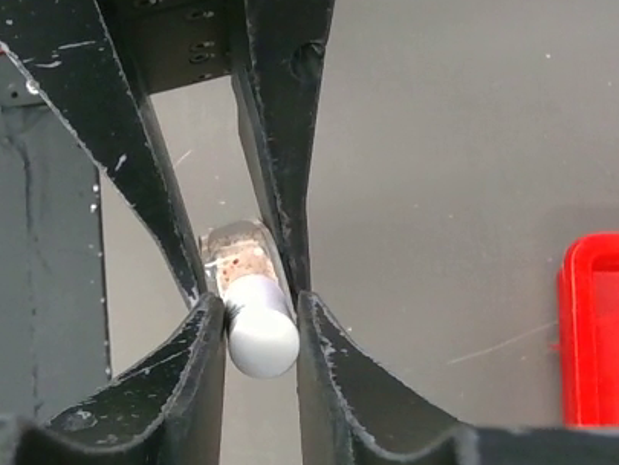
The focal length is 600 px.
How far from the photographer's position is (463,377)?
0.458m

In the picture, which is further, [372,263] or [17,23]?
[372,263]

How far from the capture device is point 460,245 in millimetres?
472

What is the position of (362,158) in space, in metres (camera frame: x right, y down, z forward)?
(0.042, -0.060, 0.485)

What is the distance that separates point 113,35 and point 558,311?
1.385 ft

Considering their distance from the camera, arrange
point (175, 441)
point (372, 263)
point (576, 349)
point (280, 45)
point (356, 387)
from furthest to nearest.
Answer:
point (372, 263), point (576, 349), point (280, 45), point (356, 387), point (175, 441)

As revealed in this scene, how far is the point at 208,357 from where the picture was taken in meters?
0.103

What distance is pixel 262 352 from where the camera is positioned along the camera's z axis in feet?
0.416

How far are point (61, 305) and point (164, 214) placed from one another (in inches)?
14.70

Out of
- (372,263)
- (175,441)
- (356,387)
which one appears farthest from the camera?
(372,263)

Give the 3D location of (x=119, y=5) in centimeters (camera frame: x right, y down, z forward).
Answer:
(-4.3, -5.1, 13.2)

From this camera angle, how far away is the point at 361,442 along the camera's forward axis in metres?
0.065

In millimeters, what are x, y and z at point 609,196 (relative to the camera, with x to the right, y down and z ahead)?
(231, -28, 472)

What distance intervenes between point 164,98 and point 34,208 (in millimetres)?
142

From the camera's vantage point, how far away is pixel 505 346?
1.509 feet

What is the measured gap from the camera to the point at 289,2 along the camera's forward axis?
11.8 centimetres

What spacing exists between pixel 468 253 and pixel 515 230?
1.61 inches

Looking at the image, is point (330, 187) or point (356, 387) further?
point (330, 187)

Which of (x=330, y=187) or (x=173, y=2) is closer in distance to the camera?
(x=173, y=2)

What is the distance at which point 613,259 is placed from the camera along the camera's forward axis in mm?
410

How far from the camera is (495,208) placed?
475mm

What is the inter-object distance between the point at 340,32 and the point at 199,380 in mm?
452

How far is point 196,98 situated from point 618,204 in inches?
13.62
